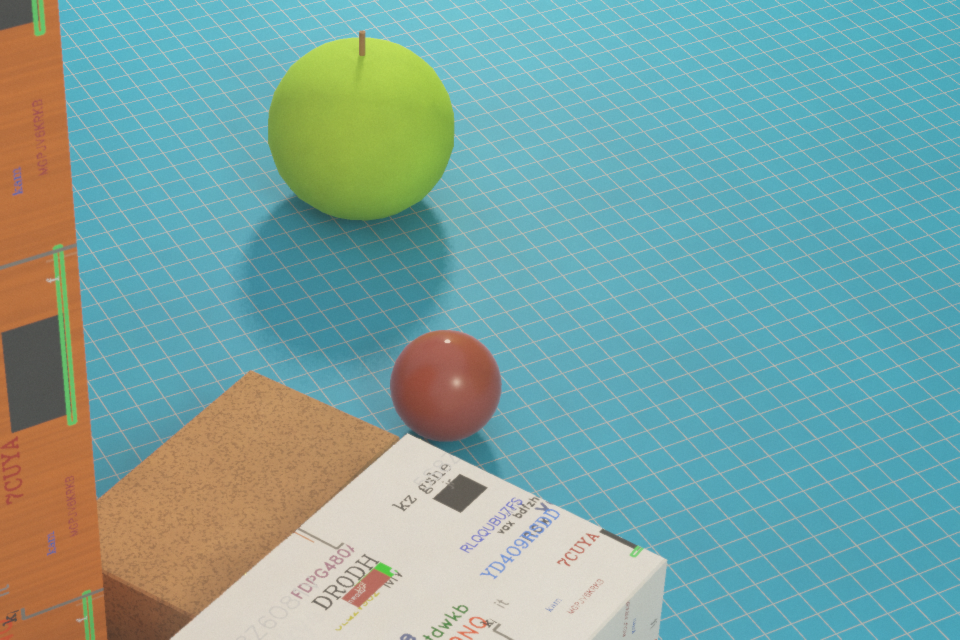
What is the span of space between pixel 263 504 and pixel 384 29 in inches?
14.32

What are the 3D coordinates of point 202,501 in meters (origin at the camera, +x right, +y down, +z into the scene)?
(-0.090, 0.059, 0.785)

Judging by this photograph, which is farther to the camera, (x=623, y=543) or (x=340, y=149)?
(x=340, y=149)

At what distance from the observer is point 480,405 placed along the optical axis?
0.846 meters

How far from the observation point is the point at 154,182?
0.989 metres

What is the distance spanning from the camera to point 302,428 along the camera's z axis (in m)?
0.817

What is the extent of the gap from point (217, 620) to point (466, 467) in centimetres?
10.2

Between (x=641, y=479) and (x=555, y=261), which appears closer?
(x=641, y=479)

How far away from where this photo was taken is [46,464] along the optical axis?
66.9 centimetres

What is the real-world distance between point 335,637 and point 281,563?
0.035m

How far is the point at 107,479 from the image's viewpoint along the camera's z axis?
2.766 ft

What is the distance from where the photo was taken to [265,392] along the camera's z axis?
0.831 m

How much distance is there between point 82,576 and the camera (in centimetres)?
70.1

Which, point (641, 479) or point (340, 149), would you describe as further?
point (340, 149)

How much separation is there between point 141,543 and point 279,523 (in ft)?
0.146

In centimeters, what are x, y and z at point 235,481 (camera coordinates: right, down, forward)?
(-8.0, 5.3, 79.4)

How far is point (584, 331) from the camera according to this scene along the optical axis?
92.1cm

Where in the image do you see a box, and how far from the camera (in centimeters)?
(222, 501), 78.6 centimeters
